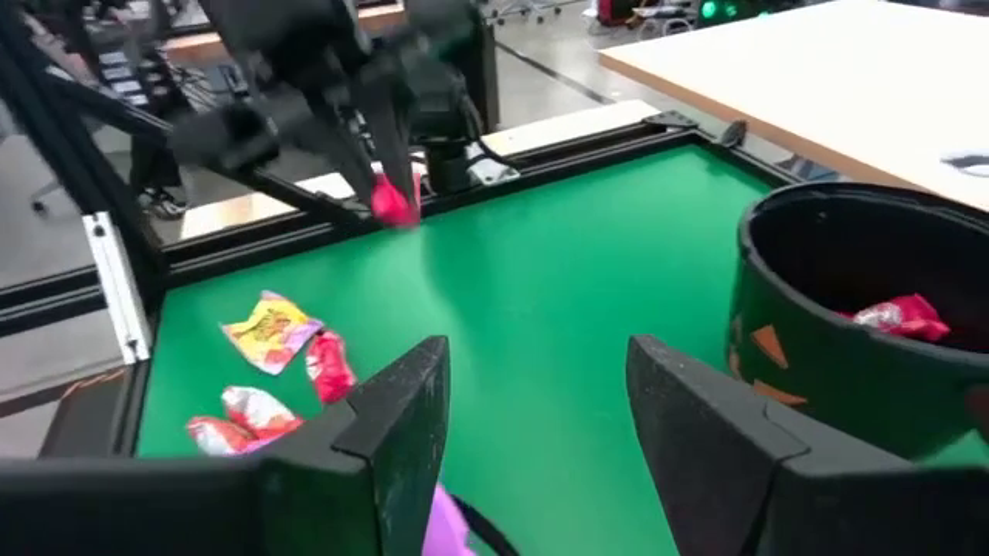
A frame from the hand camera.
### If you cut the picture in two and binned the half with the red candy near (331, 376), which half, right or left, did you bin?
Left.

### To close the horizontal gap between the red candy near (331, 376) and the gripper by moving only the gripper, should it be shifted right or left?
Left.

